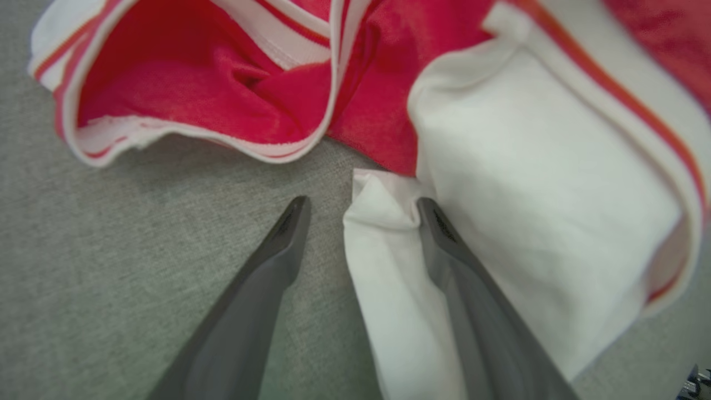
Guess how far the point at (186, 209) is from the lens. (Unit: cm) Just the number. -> 8.8
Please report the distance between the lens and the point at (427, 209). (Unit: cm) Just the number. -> 9.5
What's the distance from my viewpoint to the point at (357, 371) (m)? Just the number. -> 0.081
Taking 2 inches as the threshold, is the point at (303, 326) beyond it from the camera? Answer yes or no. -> Yes.
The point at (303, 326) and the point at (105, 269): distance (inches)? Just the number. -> 2.4
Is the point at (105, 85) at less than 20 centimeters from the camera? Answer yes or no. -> Yes.
